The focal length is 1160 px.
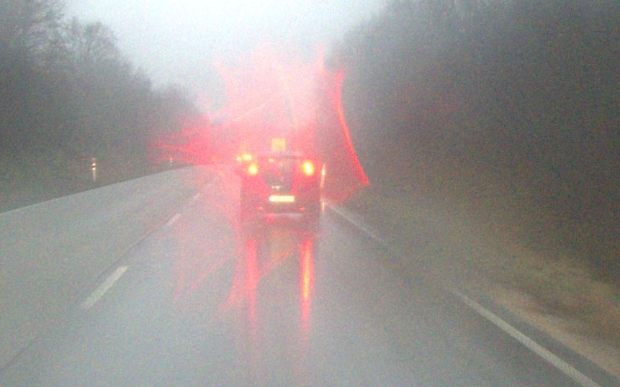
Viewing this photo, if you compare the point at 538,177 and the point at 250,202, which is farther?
the point at 538,177

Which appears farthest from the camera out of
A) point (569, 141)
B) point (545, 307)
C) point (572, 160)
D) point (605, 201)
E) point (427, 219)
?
point (569, 141)

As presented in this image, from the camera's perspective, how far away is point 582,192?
2306cm

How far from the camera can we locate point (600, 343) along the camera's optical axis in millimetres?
9752

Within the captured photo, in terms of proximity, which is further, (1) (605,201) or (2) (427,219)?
(2) (427,219)

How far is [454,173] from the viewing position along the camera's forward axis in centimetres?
3403

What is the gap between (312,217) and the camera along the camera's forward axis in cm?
2357

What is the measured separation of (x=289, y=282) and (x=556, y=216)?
7.08 m

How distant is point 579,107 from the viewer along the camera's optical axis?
89.5 ft

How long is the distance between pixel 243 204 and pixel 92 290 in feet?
36.5

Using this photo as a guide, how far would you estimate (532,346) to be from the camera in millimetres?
9646

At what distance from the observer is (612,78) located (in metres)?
26.9

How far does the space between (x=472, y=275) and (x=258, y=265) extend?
937cm

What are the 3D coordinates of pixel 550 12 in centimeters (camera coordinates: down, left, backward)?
(-460, -640, -3101)

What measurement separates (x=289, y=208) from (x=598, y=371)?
603 inches

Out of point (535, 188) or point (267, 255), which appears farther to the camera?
point (535, 188)

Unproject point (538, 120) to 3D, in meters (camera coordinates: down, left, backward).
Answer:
(-1.73, -5.65, -28.96)

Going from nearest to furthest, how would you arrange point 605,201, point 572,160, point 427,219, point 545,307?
point 545,307, point 605,201, point 427,219, point 572,160

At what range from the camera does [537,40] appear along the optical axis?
98.6 ft

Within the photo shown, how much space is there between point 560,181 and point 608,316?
59.5 ft

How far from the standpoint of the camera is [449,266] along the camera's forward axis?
1580 centimetres

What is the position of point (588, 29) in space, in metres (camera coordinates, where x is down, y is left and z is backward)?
(-3.62, -6.44, -26.98)

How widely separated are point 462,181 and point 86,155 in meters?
18.4
